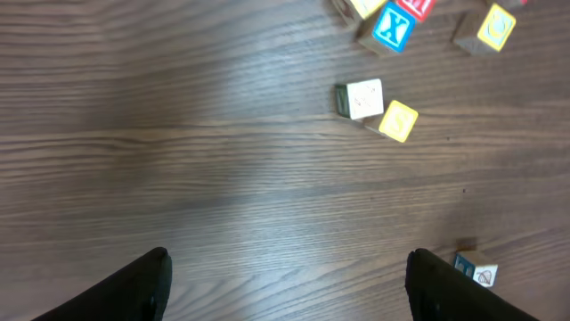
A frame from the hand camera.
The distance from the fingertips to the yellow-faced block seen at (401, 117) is 205 millimeters.
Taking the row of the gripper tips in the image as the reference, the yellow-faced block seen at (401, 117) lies above it.
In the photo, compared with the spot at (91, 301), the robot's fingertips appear higher.
